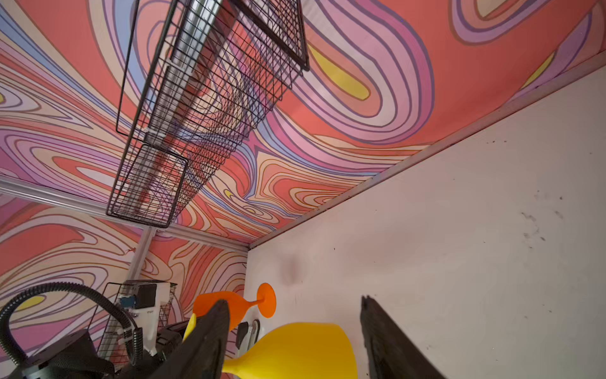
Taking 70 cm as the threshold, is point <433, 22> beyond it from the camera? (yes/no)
no
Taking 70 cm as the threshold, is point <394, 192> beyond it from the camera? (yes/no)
no
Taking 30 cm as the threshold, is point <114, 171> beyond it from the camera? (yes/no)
yes
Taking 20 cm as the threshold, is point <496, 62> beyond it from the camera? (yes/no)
yes
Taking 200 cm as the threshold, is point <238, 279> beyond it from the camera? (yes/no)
no
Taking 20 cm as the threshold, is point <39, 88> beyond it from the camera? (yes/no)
yes
